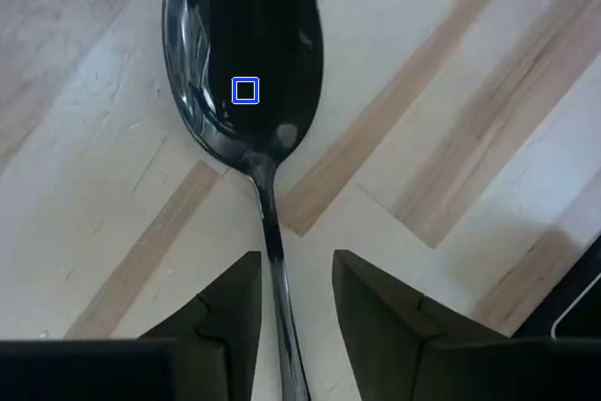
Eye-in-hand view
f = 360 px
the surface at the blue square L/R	left
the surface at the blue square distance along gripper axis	1.3 centimetres
